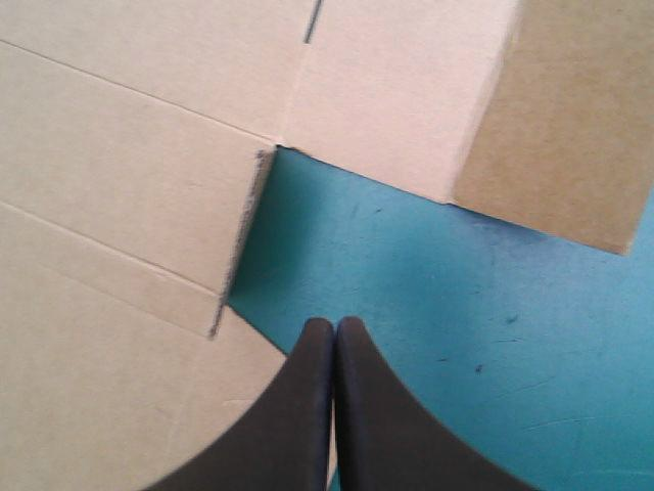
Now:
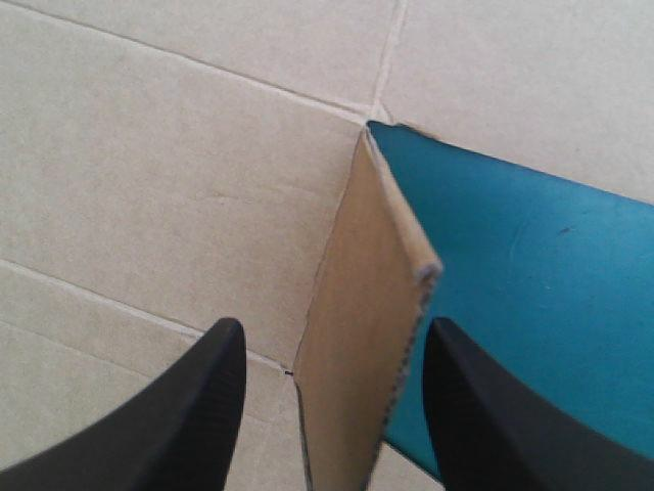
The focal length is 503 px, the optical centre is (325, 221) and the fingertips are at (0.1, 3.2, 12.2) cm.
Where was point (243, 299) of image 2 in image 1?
[198, 249]
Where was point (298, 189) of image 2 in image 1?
[236, 181]
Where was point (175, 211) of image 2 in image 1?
[163, 192]
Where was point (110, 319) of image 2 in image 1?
[114, 263]
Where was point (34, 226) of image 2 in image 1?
[76, 200]
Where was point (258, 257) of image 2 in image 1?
[210, 222]
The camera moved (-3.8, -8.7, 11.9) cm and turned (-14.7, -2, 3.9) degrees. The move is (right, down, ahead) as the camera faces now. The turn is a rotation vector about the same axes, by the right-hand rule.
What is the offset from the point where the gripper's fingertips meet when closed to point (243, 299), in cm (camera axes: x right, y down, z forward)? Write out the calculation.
Same point in image 1: (198, 249)
Lens distortion: small
Without the rotation = (198, 249) rotated by (14.7, 2, -3.9) degrees = (212, 127)
Parallax in y = 127 - 299 = -172 px
Pixels from centre = 127 - 221 = -94 px
Depth = (focal length · move down - pixels from centre · move ahead) / parallax = (503 · (-8.7) - (-94) · 11.9) / (-172) = (-4376.1 - (-1118.6)) / (-172) = -3257.5 / (-172) = 18.9 cm
Right of the camera = (x - centre x) · depth / focal length = (243 - 325) · 18.9 / 503 = -3.1 cm
Down from the camera = (y - centre y) · depth / focal length = (299 - 221) · 18.9 / 503 = 2.9 cm
From the fingertips = (right, down, depth) - fingertips = (-3.1, 2.9, 18.9) - (0.1, 3.2, 12.2) = (-3.2, -0.3, 6.7) cm
Would closing now pinch that exact spot? no
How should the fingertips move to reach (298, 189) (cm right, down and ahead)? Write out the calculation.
Same point in image 1: (236, 181)
Lens distortion: small
Without the rotation = (236, 181) rotated by (14.7, 2, -3.9) degrees = (243, 52)
Parallax in y = 52 - 189 = -137 px
Pixels from centre = 52 - 221 = -169 px
Depth = (focal length · move down - pixels from centre · move ahead) / parallax = (503 · (-8.7) - (-169) · 11.9) / (-137) = (-4376.1 - (-2011.1)) / (-137) = -2365 / (-137) = 17.3 cm
Right of the camera = (x - centre x) · depth / focal length = (298 - 325) · 17.3 / 503 = -0.9 cm
Down from the camera = (y - centre y) · depth / focal length = (189 - 221) · 17.3 / 503 = -1.1 cm
From the fingertips = (right, down, depth) - fingertips = (-0.9, -1.1, 17.3) - (0.1, 3.2, 12.2) = (-1.0, -4.3, 5.1) cm
Would closing now pinch that exact spot? no
